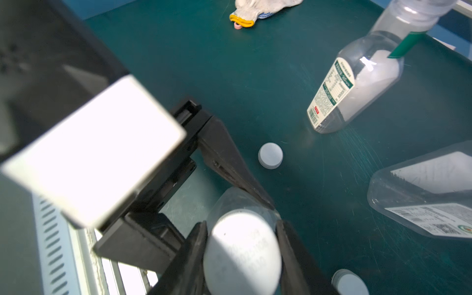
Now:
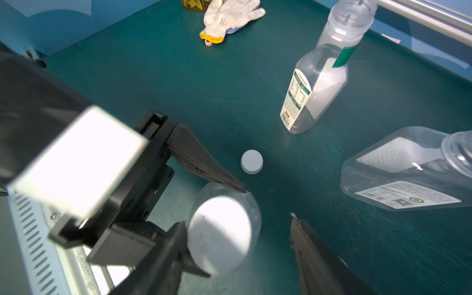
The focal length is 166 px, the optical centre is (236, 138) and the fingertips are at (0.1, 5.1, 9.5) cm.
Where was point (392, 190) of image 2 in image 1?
[437, 213]
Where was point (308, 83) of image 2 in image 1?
[352, 74]
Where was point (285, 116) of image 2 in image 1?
[313, 112]
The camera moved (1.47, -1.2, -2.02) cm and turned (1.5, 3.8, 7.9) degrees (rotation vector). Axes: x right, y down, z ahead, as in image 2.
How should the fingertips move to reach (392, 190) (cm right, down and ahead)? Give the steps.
In image 1: (437, 213)
Lens distortion: small
Without the rotation = (437, 213) rotated by (-1.5, -3.8, -7.9) degrees = (421, 187)
Parallax in x = 421 - 392 = 29 px
Pixels from centre = 421 - 236 = 185 px
Depth = (focal length * move right - pixels from centre * move ahead) / parallax = (166 * 1.47 - 185 * (-2.02)) / 29 = (244.02 - (-373.7)) / 29 = 617.72 / 29 = 21.3 cm
Right of the camera: about 20.2 cm
Down from the camera: about 6.3 cm
Offset = (right, down, depth) - fingertips = (20.2, 6.3, 21.3) - (0.1, 5.1, 9.5) = (20.1, 1.2, 11.8) cm
If I closed now, would that point be between the fingertips? no
